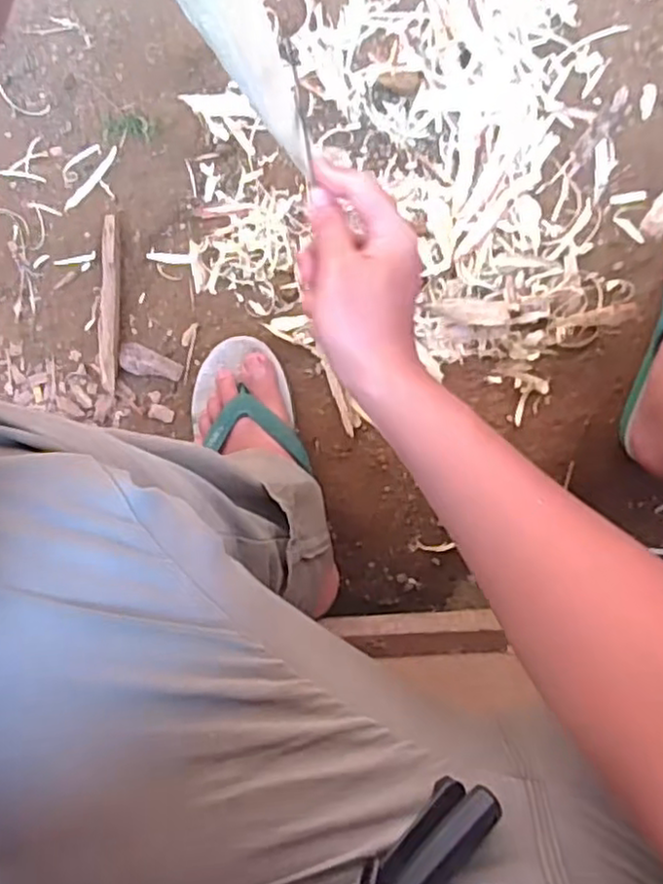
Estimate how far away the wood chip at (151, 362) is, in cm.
69.7
